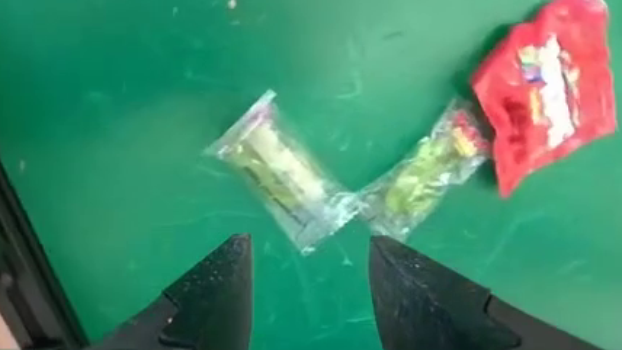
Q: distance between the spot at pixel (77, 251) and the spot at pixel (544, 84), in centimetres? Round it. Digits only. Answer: 22
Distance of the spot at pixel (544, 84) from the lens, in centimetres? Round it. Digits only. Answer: 22
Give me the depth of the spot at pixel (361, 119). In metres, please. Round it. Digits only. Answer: 0.22
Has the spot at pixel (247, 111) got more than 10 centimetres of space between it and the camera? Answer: yes
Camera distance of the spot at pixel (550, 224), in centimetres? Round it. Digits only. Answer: 27
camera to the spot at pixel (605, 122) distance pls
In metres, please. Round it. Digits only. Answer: 0.25
